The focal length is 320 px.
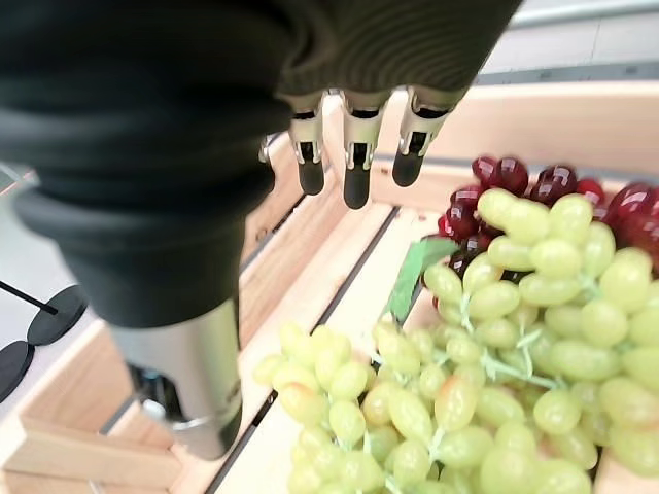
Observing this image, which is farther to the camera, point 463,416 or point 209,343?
point 463,416

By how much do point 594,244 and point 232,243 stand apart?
18.6 cm

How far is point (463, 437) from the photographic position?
0.166m

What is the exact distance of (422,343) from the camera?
0.671 ft

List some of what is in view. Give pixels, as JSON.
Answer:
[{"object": "green grapes", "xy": [493, 340]}]

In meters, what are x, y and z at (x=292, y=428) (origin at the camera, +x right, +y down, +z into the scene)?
(-0.016, 0.128, 0.255)

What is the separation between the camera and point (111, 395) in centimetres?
25.6

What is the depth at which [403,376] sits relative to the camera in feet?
0.650

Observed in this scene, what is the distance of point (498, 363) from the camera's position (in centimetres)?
18.7

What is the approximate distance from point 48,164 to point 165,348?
0.122 ft

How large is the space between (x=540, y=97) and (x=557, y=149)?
39 millimetres

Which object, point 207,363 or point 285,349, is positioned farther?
point 285,349

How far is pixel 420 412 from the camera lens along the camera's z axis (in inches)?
6.88

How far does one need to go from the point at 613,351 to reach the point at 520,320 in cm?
4.0

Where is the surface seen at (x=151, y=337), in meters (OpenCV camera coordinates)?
(-0.031, 0.014, 0.064)

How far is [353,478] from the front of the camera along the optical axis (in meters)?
0.178

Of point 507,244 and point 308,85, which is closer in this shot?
point 308,85

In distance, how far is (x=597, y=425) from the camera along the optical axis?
16.1 cm
